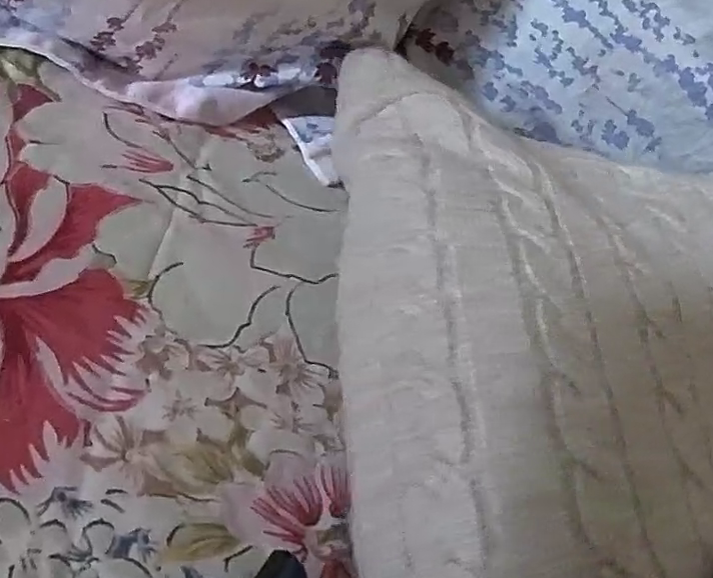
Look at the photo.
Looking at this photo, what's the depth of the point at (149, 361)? 0.134m
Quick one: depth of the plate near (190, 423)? not in frame
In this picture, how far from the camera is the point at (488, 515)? 0.102m
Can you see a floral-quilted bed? yes
